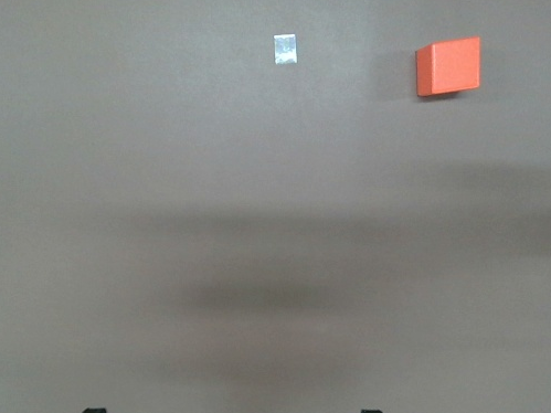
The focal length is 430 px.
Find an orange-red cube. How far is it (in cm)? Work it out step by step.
Pixel: (448, 64)
Edges: (445, 40), (452, 92)
Apparent size = sqrt((452 - 445)^2 + (92 - 40)^2) = 52 px
Real size ≈ 5.2 cm
Distance = focal length * real size / apparent size = 430 * 5.2 / 52 = 43.0 cm
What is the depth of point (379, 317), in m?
0.575
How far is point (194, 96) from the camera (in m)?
0.497
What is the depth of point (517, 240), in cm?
54.1
